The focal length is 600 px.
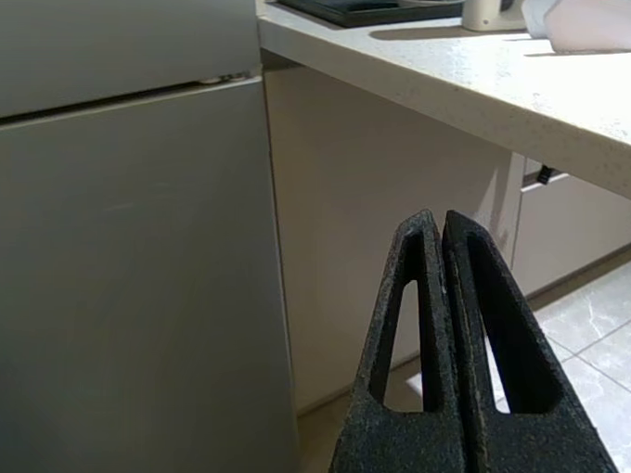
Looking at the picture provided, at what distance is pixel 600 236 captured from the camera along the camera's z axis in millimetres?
1590

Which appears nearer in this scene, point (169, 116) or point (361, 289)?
point (169, 116)

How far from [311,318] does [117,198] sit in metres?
0.484

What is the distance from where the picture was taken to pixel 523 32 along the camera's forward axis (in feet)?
2.394

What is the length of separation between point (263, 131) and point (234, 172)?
0.068 meters

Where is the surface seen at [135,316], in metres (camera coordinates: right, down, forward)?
(-0.236, 0.107, 0.840)

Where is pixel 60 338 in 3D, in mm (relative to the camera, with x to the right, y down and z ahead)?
(-314, 128, 799)

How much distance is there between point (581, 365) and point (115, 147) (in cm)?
116.9

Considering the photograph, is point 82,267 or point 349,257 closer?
point 82,267

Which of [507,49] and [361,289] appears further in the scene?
[361,289]

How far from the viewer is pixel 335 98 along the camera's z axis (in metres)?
0.957

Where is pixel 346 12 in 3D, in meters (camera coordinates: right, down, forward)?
(0.042, -0.292, 0.799)

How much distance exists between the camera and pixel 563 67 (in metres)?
0.598

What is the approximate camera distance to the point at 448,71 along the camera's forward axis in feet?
1.915

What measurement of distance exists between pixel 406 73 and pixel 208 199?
34.0 centimetres

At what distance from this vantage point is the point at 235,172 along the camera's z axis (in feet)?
2.727

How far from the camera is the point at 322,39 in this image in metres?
0.726

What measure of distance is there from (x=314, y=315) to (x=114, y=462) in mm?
407

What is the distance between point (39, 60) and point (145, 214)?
0.211 meters

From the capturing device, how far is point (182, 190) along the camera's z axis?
2.633 feet

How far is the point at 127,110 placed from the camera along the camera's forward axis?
726 millimetres
